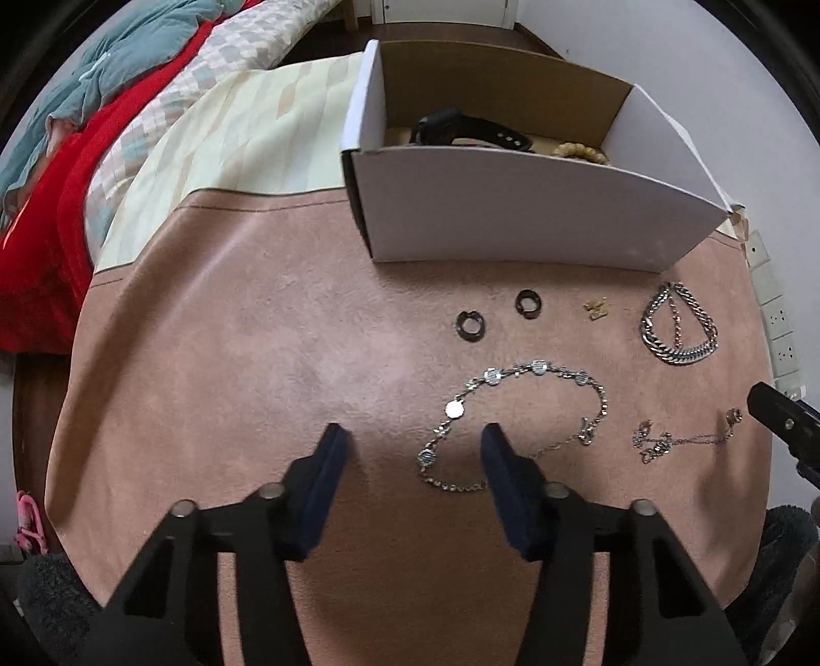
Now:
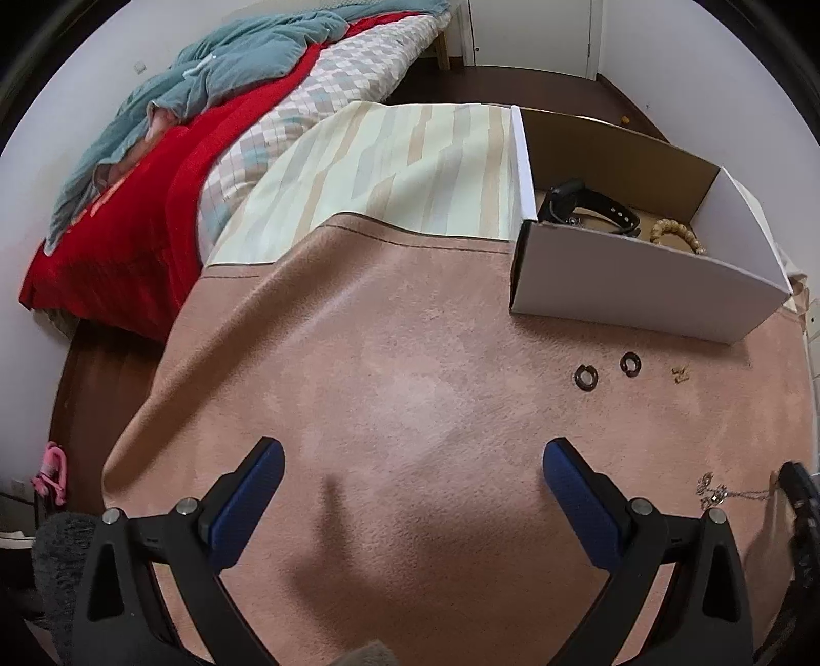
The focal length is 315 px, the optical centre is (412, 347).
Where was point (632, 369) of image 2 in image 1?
[530, 310]
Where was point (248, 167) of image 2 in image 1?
[128, 162]
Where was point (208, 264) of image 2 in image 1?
[95, 272]
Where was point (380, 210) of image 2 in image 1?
[233, 180]
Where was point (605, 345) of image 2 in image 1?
[493, 285]
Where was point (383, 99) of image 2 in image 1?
[272, 65]
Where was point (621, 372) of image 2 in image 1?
[516, 314]
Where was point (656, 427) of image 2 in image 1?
[570, 375]
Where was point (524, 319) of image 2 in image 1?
[390, 268]
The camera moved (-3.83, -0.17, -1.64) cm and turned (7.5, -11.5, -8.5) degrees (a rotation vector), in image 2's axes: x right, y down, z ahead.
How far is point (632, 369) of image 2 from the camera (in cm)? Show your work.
Match in image 1: (530, 310)
Lens distortion: too large to triangulate
Estimated depth ≈ 14.4 cm
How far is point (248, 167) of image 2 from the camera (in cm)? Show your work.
Match in image 1: (128, 162)
Lens distortion: too large to triangulate
Estimated depth ≈ 26.1 cm
